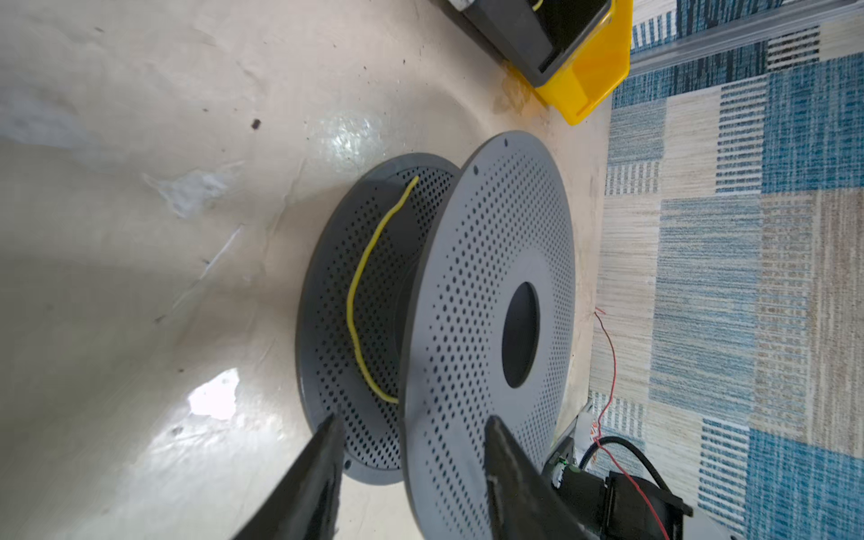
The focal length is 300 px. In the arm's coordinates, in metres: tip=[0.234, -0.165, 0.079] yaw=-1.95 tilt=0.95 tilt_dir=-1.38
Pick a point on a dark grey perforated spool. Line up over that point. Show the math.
Dark grey perforated spool: at (334, 390)
Spot straight below the gripper: (410, 434)
Error right in the image: about 0.016 m (measured in the arm's xy plane; from this camera angle, the point appears left of the landing spot)
Error up in the image: about -0.009 m (measured in the arm's xy plane; from this camera angle, the point appears above the landing spot)
Image right, in the arm's axes = (cos(yaw), sin(yaw)) = (cos(-1.95), sin(-1.95)) = (-0.370, -0.929)
Image up, in the arm's axes = (-sin(yaw), cos(yaw)) = (0.929, -0.370)
Move = error right * image right + error up * image up = 0.016 * (-0.370, -0.929) + (-0.009) * (0.929, -0.370) = (-0.014, -0.012) m
Target = tip + move = (0.234, -0.165) + (-0.014, -0.012) = (0.220, -0.177) m
Distance to move = sqrt((-0.014)^2 + (-0.012)^2) = 0.018 m
Lined up before the move (within 0.02 m)? 0.018 < 0.02, so yes
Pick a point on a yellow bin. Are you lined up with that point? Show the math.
Yellow bin: at (595, 70)
Spot straight below the gripper: (410, 434)
Error right in the image: about 0.316 m
Error up in the image: about 0.245 m
Image right, in the arm's axes = (cos(yaw), sin(yaw)) = (cos(-1.95), sin(-1.95)) = (-0.370, -0.929)
Image up, in the arm's axes = (-sin(yaw), cos(yaw)) = (0.929, -0.370)
Move = error right * image right + error up * image up = 0.316 * (-0.370, -0.929) + 0.245 * (0.929, -0.370) = (0.111, -0.384) m
Target = tip + move = (0.234, -0.165) + (0.111, -0.384) = (0.345, -0.549) m
Distance to move = sqrt(0.111^2 + (-0.384)^2) = 0.400 m
Lined up (within 0.02 m)? 0.400 >= 0.02, so no
